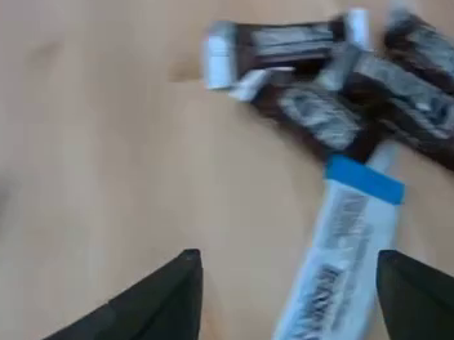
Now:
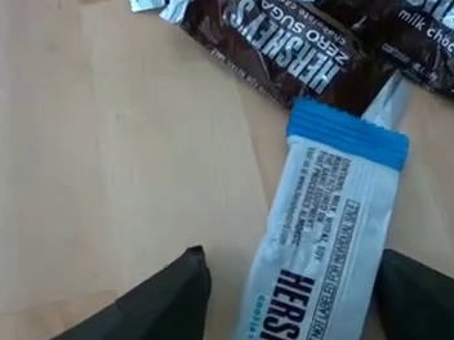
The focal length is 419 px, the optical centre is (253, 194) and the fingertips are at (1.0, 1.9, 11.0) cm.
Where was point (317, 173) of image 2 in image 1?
[347, 204]
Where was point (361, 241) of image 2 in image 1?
[373, 248]
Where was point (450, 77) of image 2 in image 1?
[425, 141]
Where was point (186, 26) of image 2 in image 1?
[255, 104]
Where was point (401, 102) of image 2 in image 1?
[395, 156]
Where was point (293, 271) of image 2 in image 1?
[330, 265]
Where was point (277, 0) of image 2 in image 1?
[315, 90]
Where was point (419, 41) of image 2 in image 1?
[404, 117]
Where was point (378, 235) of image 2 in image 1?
[384, 245]
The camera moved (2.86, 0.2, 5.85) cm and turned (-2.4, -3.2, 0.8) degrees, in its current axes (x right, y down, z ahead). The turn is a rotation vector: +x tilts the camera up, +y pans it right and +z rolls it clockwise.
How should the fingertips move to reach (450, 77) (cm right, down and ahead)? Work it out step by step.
In image 1: (425, 141)
Lens distortion: small
Corrected for the turn = (425, 141) rotated by (2.4, 3.2, -0.8) degrees = (453, 119)
Disparity in y = 119 − 77 = 42 px
Pixels from centre = 119 − 194 = -75 px
Depth = (focal length × move down − pixels from centre × move ahead) ÷ disparity = (419 × 0.2 − (-75) × 5.85) ÷ 42 = (83.8 − (-438.75)) ÷ 42 = 522.55 ÷ 42 = 12.4 cm
Right of the camera = (x − centre x) × depth ÷ focal length = (450 − 253) × 12.4 ÷ 419 = 5.8 cm
Down from the camera = (y − centre y) × depth ÷ focal length = (77 − 194) × 12.4 ÷ 419 = -3.5 cm
Offset = (right, down, depth) − fingertips = (5.8, -3.5, 12.4) − (1.0, 1.9, 11.0) = (4.8, -5.4, 1.4) cm
Between the fingers? no
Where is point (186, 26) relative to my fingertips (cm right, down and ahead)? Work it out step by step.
In image 1: (255, 104)
Lens distortion: small
Corrected for the turn = (255, 104) rotated by (2.4, 3.2, -0.8) degrees = (277, 85)
Disparity in x = 277 − 186 = 91 px
Pixels from centre = 277 − 253 = 24 px
Depth = (focal length × move right − pixels from centre × move ahead) ÷ disparity = (419 × 2.86 − 24 × 5.85) ÷ 91 = (1198.34 − 140.4) ÷ 91 = 1057.94 ÷ 91 = 11.6 cm
Right of the camera = (x − centre x) × depth ÷ focal length = (186 − 253) × 11.6 ÷ 419 = -1.9 cm
Down from the camera = (y − centre y) × depth ÷ focal length = (26 − 194) × 11.6 ÷ 419 = -4.7 cm
Offset = (right, down, depth) − fingertips = (-1.9, -4.7, 11.6) − (1.0, 1.9, 11.0) = (-2.9, -6.6, 0.6) cm
Between the fingers? no
